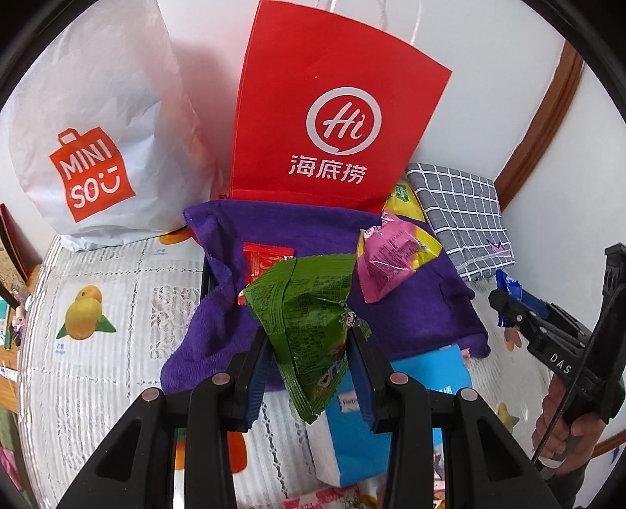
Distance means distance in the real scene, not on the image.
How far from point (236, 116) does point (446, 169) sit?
0.414 metres

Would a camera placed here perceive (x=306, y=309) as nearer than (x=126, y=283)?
Yes

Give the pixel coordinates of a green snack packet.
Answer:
(305, 313)

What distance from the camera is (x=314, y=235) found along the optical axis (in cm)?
31.5

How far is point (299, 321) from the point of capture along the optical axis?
0.350ft

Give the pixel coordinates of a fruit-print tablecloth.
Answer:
[98,313]

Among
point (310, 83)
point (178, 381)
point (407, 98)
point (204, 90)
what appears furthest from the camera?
point (204, 90)

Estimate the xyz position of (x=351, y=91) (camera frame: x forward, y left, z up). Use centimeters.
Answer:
(19.0, -4.3, 18.2)

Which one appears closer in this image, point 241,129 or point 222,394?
point 222,394

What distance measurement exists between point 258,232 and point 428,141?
374 mm

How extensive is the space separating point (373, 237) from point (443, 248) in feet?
0.495

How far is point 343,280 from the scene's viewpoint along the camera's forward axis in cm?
10.9

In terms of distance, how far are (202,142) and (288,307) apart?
236 mm

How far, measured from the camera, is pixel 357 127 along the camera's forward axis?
227 mm

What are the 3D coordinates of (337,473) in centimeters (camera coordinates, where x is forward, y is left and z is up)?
(11.7, -1.9, -13.2)

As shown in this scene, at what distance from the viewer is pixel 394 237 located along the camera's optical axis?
0.856ft

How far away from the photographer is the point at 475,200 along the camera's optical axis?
437 millimetres

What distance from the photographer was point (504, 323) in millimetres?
159

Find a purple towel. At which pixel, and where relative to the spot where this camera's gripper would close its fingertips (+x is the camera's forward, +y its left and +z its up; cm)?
[411, 313], offset (15.0, -13.0, -1.8)

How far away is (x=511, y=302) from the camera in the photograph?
0.147 m
